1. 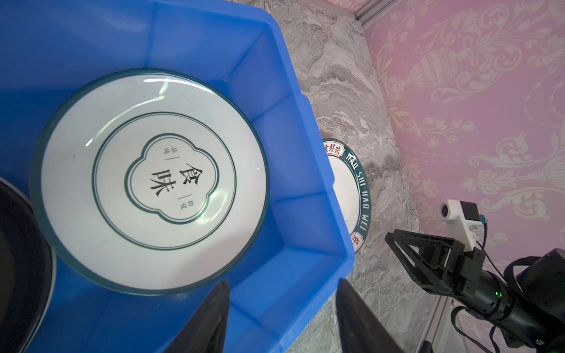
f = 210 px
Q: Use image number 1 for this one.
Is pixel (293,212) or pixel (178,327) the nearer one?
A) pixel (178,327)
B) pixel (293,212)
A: A
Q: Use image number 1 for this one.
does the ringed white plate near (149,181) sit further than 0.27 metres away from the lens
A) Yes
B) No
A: B
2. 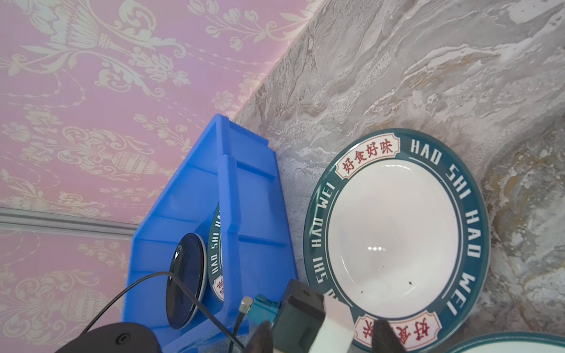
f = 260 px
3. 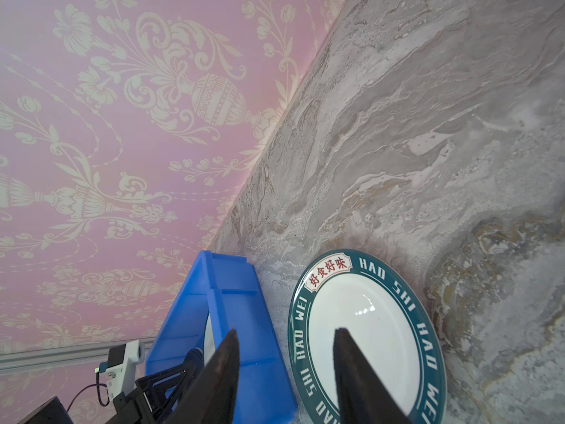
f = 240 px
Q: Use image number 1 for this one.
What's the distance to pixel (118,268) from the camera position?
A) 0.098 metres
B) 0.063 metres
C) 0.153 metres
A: C
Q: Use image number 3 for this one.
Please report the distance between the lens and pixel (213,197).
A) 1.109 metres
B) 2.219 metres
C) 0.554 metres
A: C
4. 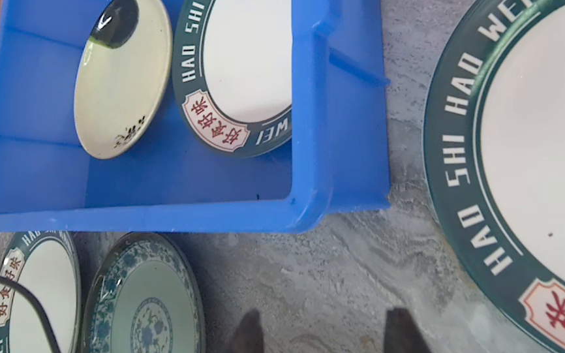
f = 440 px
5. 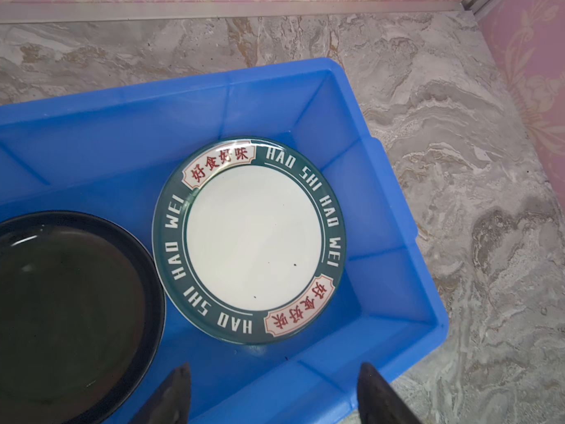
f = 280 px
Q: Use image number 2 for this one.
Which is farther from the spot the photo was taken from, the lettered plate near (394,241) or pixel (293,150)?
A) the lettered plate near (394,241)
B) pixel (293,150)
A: B
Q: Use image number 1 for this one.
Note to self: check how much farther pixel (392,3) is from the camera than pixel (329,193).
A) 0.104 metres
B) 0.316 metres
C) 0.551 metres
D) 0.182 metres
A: B
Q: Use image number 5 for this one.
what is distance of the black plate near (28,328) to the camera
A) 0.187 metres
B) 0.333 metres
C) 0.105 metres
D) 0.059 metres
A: A
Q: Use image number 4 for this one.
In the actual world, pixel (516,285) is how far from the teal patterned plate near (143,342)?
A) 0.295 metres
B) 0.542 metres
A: A
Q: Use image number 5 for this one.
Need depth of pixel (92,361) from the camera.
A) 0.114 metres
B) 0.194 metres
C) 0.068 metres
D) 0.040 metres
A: B
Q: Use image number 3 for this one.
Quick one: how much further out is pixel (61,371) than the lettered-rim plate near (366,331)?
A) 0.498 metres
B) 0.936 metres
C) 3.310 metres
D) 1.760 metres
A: A
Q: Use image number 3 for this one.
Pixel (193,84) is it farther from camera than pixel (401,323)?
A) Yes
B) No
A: A
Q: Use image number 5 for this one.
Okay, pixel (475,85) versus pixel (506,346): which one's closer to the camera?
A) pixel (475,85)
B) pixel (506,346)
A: B
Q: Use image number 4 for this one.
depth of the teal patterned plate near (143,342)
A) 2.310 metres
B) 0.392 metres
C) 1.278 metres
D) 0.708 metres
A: B
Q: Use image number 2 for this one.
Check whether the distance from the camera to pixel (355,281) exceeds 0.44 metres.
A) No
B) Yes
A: A
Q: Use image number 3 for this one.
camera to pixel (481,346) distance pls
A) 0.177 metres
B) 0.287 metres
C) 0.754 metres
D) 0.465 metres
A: A
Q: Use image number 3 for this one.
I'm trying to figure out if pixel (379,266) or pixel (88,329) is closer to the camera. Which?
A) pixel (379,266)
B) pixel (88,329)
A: A
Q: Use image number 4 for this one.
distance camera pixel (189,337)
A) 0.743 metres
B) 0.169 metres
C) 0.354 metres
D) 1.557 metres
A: C
